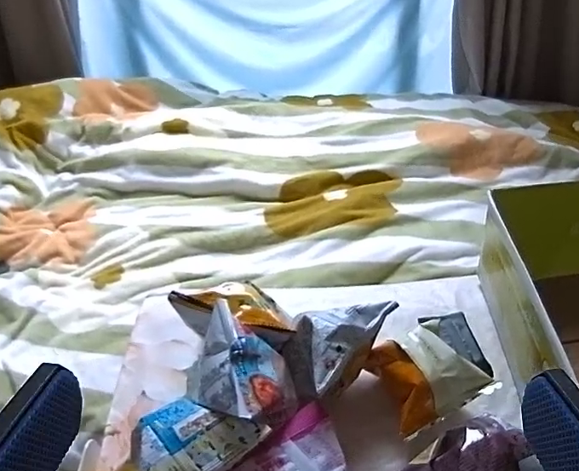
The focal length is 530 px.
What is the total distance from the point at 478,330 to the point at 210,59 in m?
1.422

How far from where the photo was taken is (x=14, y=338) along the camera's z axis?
80.4cm

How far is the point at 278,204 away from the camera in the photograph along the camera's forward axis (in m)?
1.060

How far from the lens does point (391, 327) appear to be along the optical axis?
21.74 inches

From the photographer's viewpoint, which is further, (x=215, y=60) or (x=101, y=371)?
(x=215, y=60)

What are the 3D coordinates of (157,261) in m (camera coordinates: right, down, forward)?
(-0.241, 0.048, 0.942)

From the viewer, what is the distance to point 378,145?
3.870ft

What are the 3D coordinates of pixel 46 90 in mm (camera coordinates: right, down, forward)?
(-668, -393, 1290)

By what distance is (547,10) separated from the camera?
141.7 centimetres

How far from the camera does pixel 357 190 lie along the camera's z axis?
3.471 ft

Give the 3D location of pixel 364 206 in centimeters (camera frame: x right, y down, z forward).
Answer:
(14.7, -5.7, 101.7)

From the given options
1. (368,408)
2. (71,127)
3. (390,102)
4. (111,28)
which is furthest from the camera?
(111,28)

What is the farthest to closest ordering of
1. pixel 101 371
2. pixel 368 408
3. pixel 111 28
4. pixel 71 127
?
pixel 111 28
pixel 71 127
pixel 101 371
pixel 368 408

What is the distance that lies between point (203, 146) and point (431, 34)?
932 mm

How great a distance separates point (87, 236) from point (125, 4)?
959 mm

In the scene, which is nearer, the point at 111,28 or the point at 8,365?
the point at 8,365

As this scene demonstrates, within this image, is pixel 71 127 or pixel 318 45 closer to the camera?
pixel 71 127

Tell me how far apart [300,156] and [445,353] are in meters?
0.785

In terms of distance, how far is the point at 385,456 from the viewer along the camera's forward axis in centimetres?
42.5

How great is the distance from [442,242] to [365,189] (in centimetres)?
21.1

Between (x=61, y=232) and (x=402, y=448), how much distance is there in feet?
2.809

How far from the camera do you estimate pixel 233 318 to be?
42.7 cm

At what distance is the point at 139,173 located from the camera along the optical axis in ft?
3.763
